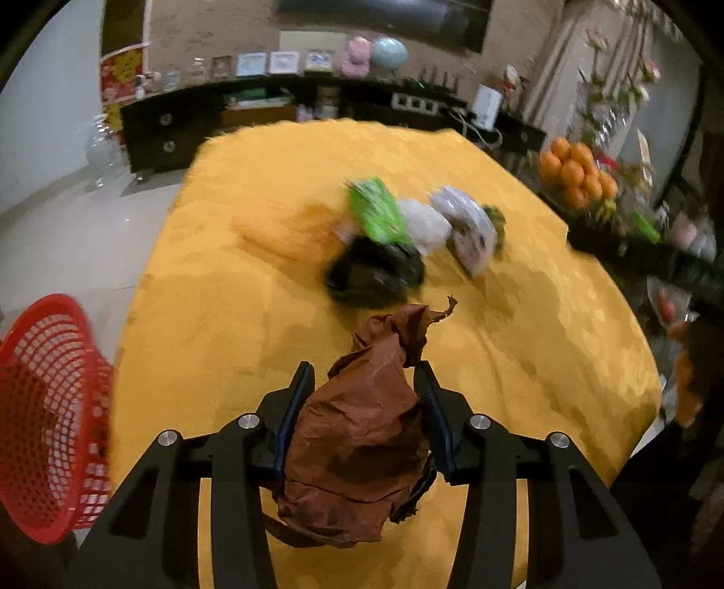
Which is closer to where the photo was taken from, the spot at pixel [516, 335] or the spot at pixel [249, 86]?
spot at pixel [516, 335]

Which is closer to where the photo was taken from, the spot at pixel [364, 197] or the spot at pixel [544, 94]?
spot at pixel [364, 197]

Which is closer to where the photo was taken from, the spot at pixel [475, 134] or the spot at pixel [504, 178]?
spot at pixel [504, 178]

